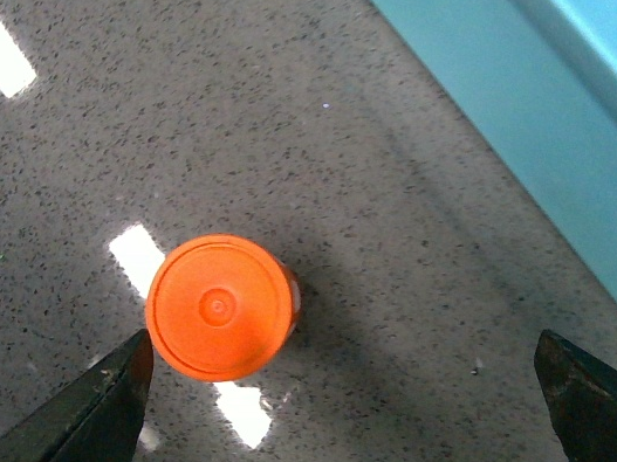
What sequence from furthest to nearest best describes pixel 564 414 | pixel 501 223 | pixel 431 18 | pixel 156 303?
pixel 501 223 → pixel 431 18 → pixel 156 303 → pixel 564 414

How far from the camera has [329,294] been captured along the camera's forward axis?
0.218 m

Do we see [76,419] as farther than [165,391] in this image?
No

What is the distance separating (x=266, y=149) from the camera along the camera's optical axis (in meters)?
0.229

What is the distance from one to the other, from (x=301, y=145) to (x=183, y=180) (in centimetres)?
6.0

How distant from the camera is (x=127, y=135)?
23.0 cm

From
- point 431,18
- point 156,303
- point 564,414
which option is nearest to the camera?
point 564,414

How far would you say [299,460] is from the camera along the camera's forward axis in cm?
20.7

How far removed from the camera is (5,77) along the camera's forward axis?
0.235 meters

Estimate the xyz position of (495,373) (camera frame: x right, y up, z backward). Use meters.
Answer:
(0.085, -0.065, -0.213)

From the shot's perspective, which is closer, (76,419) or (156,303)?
(76,419)

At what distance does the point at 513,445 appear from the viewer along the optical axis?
20.8 centimetres

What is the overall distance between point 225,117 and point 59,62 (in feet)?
0.303

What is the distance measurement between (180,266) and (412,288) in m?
0.119

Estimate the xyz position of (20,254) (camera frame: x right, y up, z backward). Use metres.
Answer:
(-0.140, -0.011, -0.221)

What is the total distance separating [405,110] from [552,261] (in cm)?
10.0

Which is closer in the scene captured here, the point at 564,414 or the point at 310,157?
the point at 564,414

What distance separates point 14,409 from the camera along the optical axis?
21.0 centimetres

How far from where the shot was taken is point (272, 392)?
0.212m

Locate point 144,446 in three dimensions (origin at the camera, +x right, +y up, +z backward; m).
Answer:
(-0.075, -0.099, -0.208)

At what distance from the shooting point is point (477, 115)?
0.215 m

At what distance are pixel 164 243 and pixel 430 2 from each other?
15.6cm

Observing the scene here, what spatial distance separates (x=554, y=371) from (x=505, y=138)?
13.6cm
